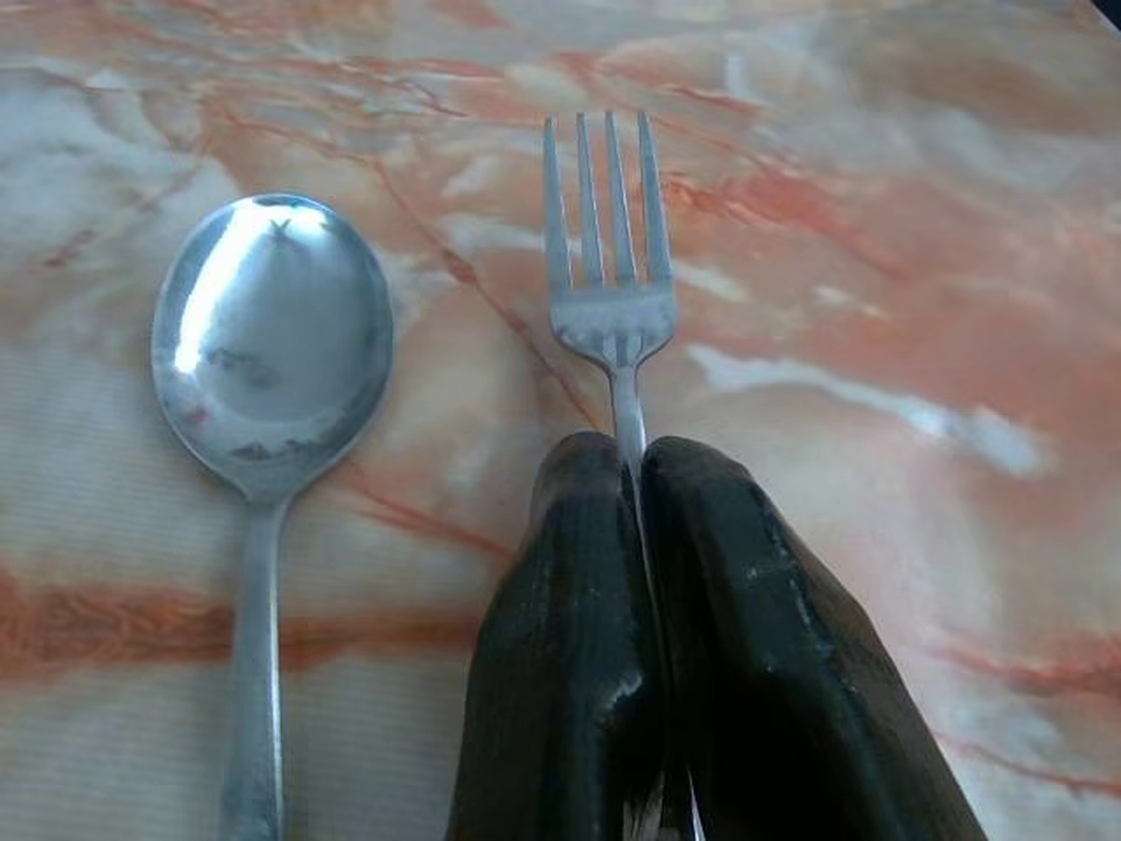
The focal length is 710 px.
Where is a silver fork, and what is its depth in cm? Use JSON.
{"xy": [617, 323], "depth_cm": 14.0}
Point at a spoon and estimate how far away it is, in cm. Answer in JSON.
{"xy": [274, 319], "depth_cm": 12.6}
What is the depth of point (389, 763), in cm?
9.8
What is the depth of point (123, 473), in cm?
12.1
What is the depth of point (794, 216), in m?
0.191
